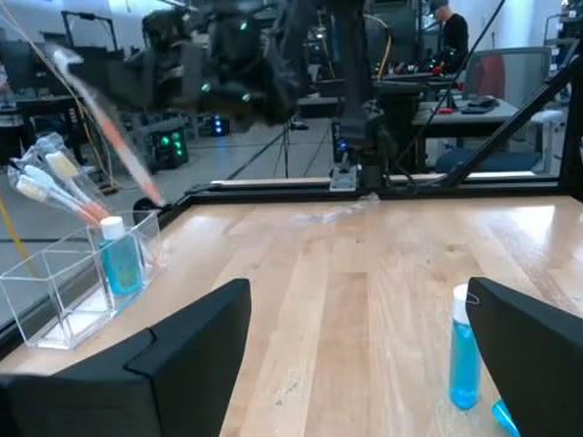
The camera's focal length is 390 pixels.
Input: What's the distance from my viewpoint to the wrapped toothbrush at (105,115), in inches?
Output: 16.5 inches.
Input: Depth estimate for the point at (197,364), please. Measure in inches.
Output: 2.9 inches.
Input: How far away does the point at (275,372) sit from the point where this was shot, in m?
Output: 0.333 metres.
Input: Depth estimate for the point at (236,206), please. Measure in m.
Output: 0.772 metres.
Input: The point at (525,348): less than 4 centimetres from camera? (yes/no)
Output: No.
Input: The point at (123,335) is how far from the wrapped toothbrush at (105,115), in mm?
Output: 226 millimetres.
